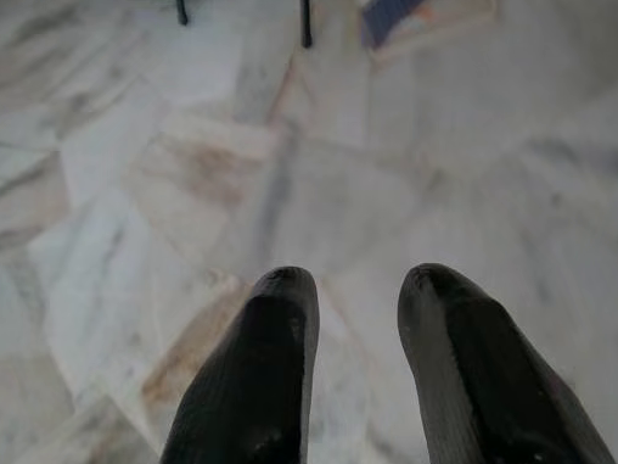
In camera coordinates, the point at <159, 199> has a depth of 40.2 inches.
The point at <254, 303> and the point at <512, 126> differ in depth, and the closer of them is the point at <254, 303>.
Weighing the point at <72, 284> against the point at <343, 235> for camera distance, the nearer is the point at <343, 235>.
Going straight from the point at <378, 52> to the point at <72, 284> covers 30.3 inches.
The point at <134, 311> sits 35.8 inches from the camera.
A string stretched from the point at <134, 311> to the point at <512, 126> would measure 29.8 inches.
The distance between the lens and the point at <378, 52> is 39.6 inches.
